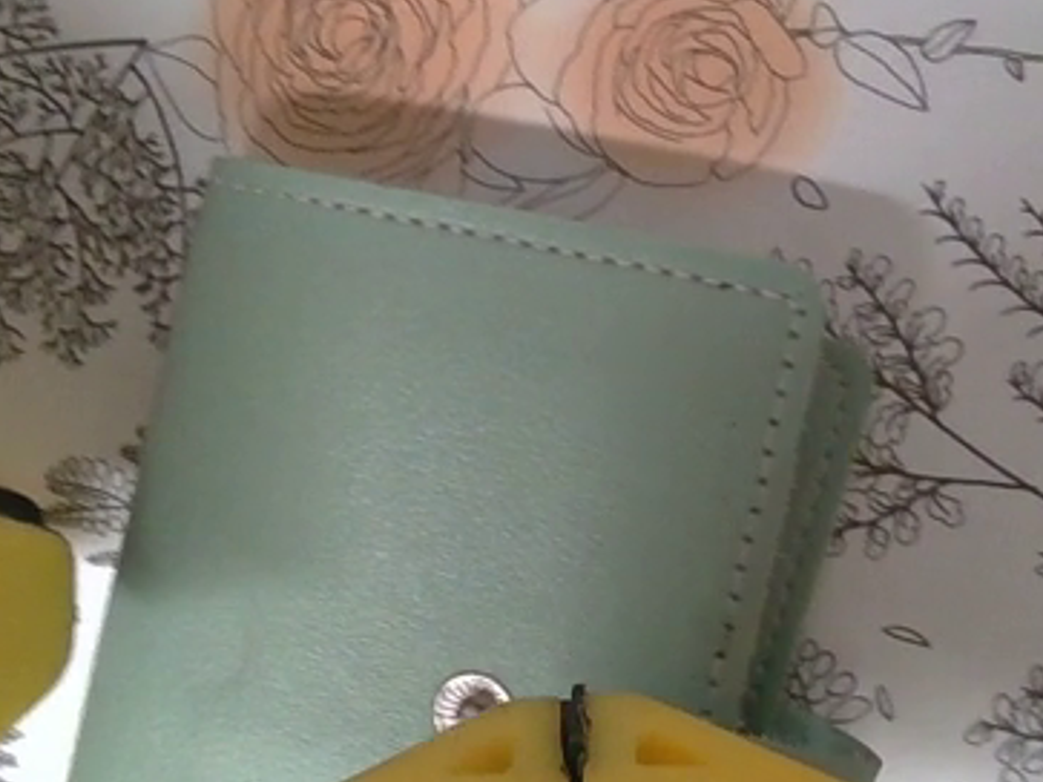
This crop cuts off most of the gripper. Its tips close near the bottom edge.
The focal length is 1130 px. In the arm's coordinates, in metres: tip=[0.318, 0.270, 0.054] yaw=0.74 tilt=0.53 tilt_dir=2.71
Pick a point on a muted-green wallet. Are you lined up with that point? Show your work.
Muted-green wallet: pixel (512, 449)
Where the gripper would land: (613, 690)
Gap right in the image ≈ -0.010 m
Gap up in the image ≈ 0.024 m
Image right, in the arm's axes = (cos(yaw), sin(yaw)) = (cos(0.74), sin(0.74)) = (0.738, 0.674)
Image up, in the arm's axes = (-sin(yaw), cos(yaw)) = (-0.674, 0.738)
Move = gap right · image right + gap up · image up = -0.010 · (0.738, 0.674) + 0.024 · (-0.674, 0.738) = (-0.024, 0.011) m
New position = tip + move = (0.318, 0.270) + (-0.024, 0.011) = (0.294, 0.281) m
Distance to move = √((-0.024)² + 0.011²) = 0.026 m
Lined up (within 0.02 m)? 0.026 ≥ 0.02, so no
